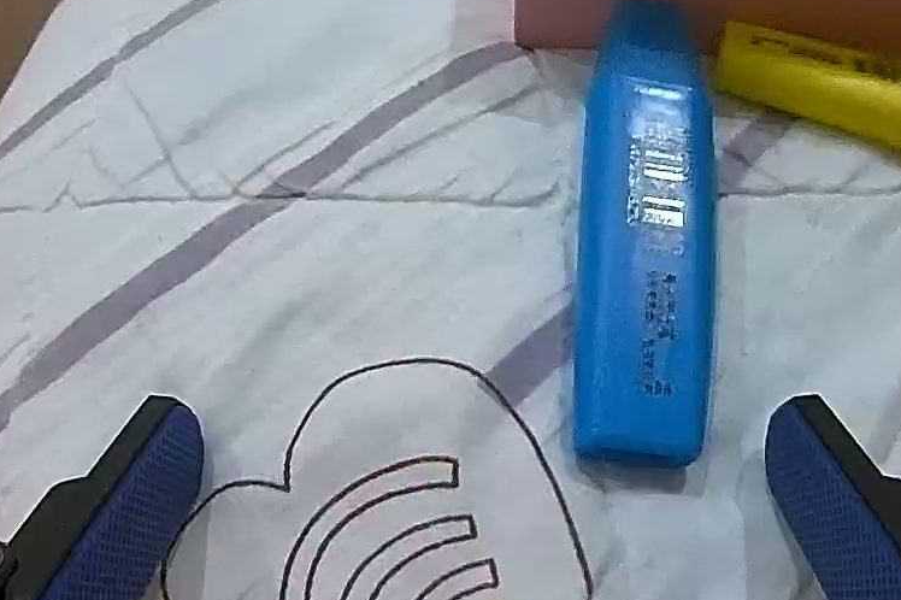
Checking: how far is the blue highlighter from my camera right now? Depth: 12.2 cm.
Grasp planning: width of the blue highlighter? Roughly 2.4 cm.
